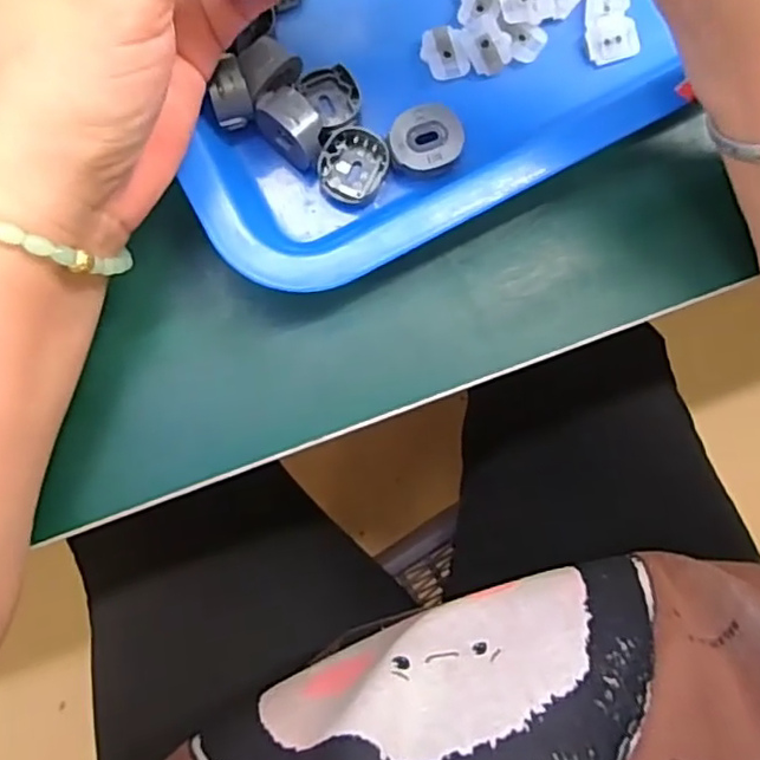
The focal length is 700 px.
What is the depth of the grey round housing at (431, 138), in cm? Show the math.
Opposite edges: (387, 138), (465, 138)
Real size ≈ 3.1 cm
Size in pixels = 465 - 387 = 78 px
Depth = focal length * real size / size in pixels = 700 * 3.1 / 78 = 27.8 cm
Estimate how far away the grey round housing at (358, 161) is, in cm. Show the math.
Opposite edges: (353, 125), (353, 206)
Real size ≈ 3.2 cm
Size in pixels = 206 - 125 = 81 px
Depth = focal length * real size / size in pixels = 700 * 3.2 / 81 = 27.7 cm
